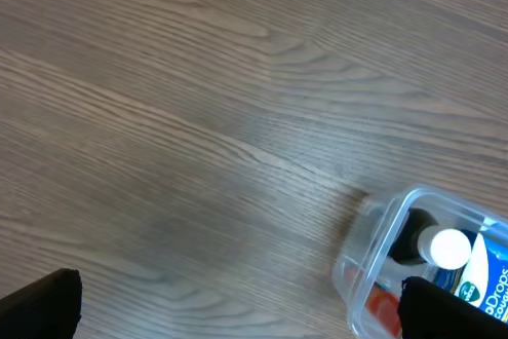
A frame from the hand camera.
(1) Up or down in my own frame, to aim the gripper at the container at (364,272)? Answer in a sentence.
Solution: Move down.
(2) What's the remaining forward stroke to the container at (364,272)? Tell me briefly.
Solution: About 133 millimetres.
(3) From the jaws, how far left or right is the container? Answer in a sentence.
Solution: I'd say 101 millimetres to the right.
